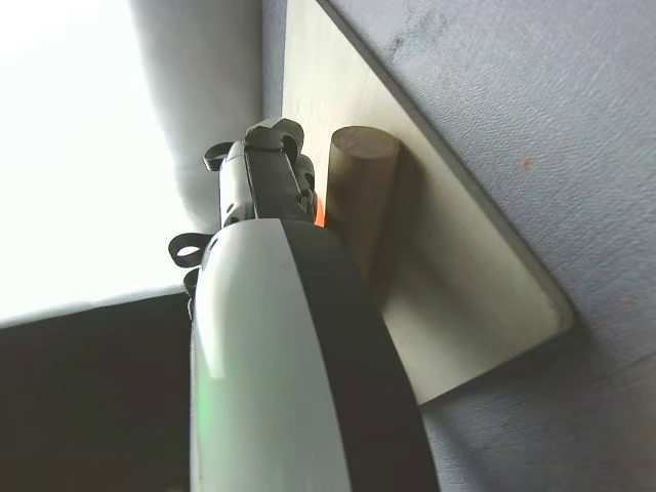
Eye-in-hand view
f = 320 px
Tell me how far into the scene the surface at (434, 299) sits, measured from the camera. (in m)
0.135 m
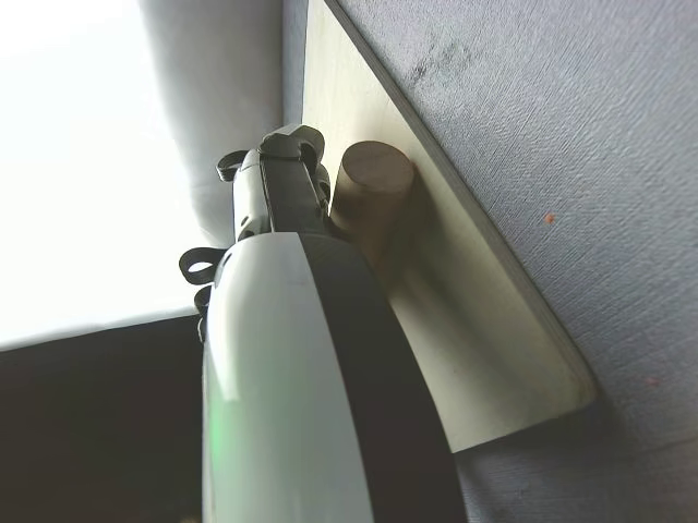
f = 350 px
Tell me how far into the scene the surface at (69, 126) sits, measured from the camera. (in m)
0.281 m
